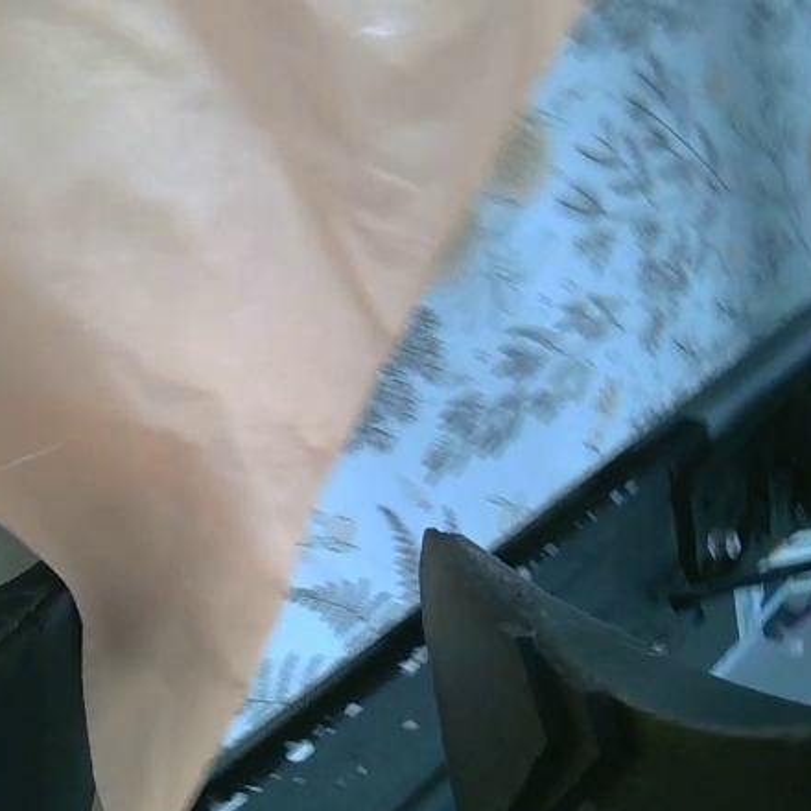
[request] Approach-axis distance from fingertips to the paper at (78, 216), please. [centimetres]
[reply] 5.8 cm
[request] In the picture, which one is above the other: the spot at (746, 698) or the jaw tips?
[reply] the jaw tips
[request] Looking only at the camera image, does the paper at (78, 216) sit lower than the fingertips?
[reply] no
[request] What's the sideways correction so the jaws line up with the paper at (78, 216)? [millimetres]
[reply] left by 41 mm
